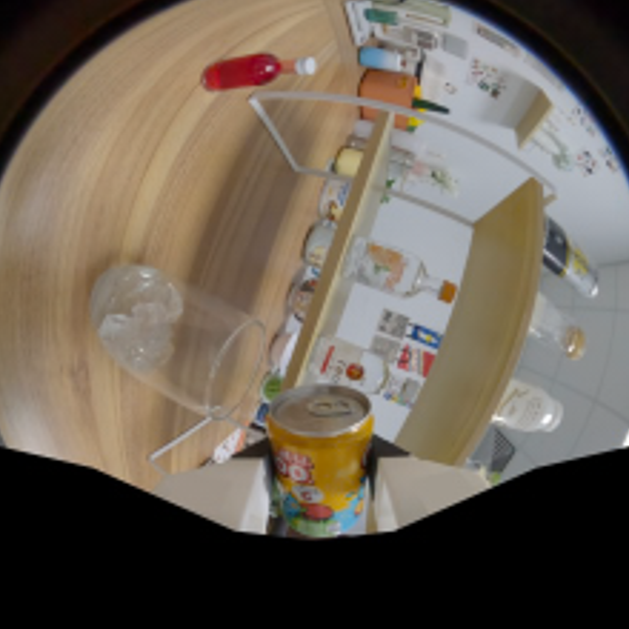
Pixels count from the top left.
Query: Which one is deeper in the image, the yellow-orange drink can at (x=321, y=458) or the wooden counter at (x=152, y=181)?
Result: the wooden counter
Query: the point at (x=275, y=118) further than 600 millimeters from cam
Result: nope
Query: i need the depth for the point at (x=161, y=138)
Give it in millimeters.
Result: 131 millimeters
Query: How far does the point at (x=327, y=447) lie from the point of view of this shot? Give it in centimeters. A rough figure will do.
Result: 8 centimeters
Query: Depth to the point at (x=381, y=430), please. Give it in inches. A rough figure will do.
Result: 79 inches
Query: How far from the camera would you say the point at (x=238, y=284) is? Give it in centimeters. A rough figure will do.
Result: 36 centimeters
